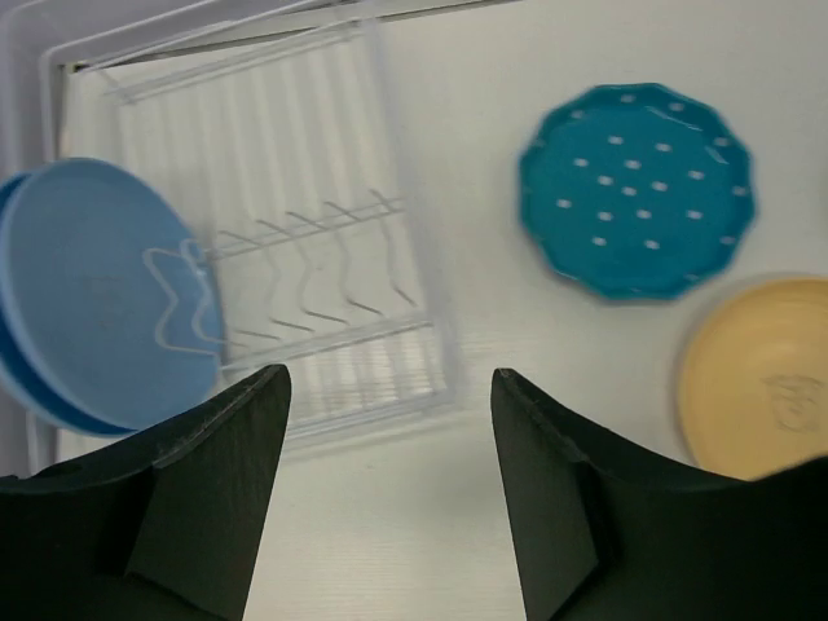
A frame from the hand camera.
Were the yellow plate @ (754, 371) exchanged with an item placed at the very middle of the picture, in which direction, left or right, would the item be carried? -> Right.
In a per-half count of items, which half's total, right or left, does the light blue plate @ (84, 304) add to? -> Left.
